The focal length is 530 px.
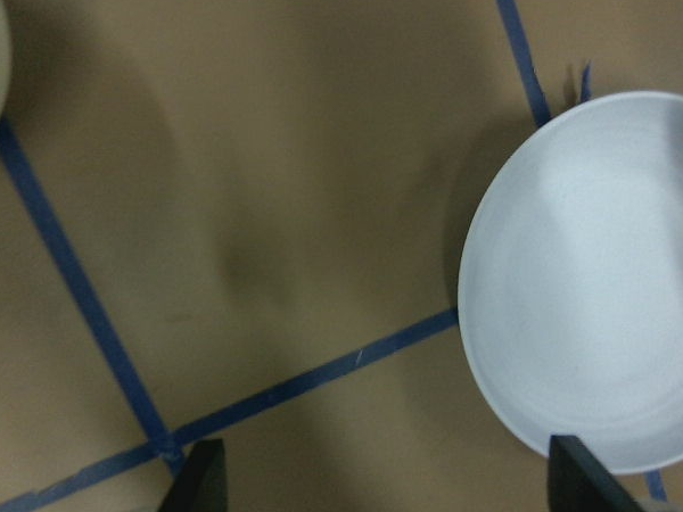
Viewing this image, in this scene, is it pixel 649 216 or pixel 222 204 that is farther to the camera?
pixel 649 216

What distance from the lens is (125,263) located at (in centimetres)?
26.3

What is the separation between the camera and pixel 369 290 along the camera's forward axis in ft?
0.937

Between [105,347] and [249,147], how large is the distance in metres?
0.125

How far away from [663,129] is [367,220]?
0.174 metres

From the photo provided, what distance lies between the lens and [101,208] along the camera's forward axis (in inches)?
10.16

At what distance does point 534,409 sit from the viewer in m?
0.305

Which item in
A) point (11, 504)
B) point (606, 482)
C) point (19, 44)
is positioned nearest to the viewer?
point (606, 482)

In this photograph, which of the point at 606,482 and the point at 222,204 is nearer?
the point at 606,482

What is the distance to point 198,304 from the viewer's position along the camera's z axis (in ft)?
0.891

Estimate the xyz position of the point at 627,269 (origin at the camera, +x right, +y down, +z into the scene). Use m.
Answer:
(0.168, 0.008, 0.307)

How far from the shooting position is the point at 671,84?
0.300 metres

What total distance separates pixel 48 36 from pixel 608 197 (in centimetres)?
30.0

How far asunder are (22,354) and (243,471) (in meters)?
0.128

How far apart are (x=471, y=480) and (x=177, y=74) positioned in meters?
0.278

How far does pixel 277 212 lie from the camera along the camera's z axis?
0.272 meters

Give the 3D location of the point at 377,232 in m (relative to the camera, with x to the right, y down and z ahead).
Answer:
(0.019, -0.013, 0.283)

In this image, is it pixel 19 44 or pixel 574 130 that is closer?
pixel 19 44

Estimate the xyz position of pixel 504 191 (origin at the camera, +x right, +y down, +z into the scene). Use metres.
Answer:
(0.088, -0.035, 0.283)

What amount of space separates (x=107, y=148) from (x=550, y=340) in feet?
0.851

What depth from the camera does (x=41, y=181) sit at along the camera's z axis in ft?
0.826

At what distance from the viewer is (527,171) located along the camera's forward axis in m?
0.286

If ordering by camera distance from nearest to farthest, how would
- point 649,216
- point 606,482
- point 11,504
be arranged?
point 606,482, point 11,504, point 649,216
